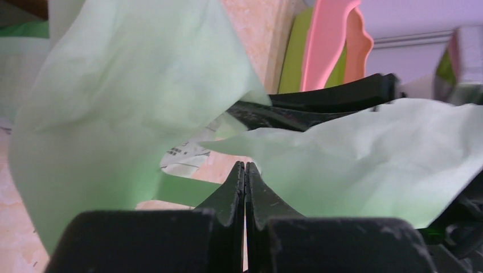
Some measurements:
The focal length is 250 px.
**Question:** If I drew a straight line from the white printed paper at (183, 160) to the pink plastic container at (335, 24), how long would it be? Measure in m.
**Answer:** Approximately 0.466 m.

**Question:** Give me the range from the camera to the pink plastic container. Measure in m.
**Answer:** Approximately 0.526 m.

